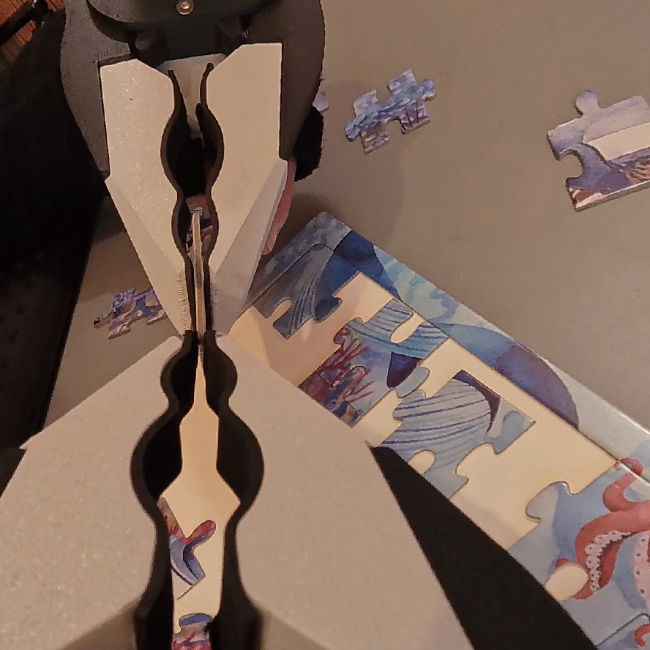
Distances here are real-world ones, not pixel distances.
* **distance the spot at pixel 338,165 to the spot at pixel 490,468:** 7.6 in.
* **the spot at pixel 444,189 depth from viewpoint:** 11.9 in.
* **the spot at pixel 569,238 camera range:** 10.2 in.
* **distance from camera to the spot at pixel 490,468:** 8.6 in.
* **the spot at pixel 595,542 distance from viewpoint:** 7.7 in.
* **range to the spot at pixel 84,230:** 16.5 in.
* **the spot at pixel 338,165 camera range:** 13.6 in.
